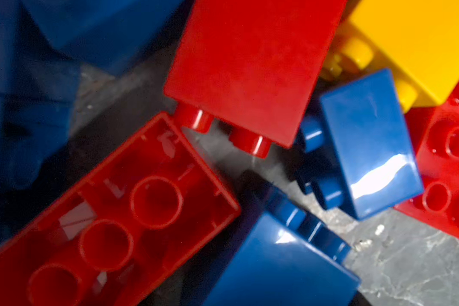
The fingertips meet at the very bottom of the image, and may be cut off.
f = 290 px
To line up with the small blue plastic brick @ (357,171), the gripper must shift right.
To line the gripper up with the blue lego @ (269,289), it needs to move 0.2 inches right.
